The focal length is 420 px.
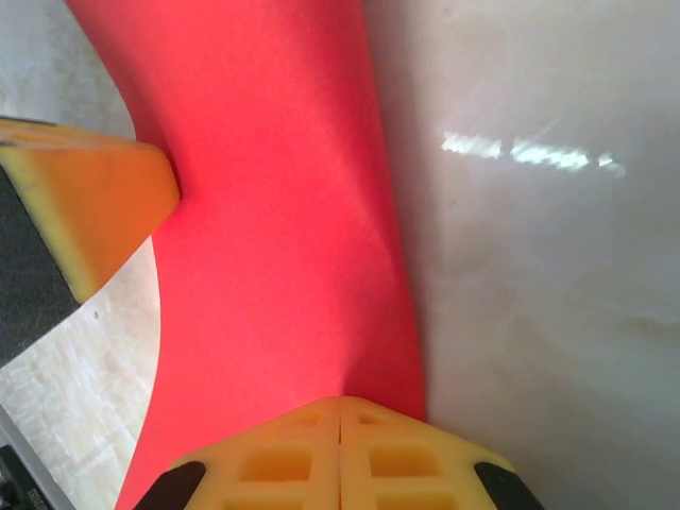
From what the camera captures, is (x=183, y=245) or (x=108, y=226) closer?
(x=108, y=226)

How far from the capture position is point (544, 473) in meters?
0.07

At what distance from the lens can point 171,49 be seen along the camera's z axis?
96mm

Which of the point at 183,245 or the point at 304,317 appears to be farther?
the point at 183,245

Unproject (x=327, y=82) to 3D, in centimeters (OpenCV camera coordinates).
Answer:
(-0.2, -3.0, 7.2)

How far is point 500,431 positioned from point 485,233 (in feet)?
0.11

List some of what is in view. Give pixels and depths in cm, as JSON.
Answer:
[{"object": "curved paper", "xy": [267, 235], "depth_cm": 9.1}]

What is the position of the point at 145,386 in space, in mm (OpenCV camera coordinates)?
(-74, 48, 158)

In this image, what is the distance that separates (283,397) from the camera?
0.10 meters

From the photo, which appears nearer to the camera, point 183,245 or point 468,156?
point 468,156

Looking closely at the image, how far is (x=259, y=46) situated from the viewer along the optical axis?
7.8 cm

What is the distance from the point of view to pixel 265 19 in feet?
0.25

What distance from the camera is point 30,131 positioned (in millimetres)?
94

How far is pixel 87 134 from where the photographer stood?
10.3 centimetres

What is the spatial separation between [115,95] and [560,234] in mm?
126

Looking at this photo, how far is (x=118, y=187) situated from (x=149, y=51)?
0.04 m

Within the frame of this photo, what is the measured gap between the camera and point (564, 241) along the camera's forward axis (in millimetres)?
57

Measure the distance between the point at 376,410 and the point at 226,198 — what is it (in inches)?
2.26
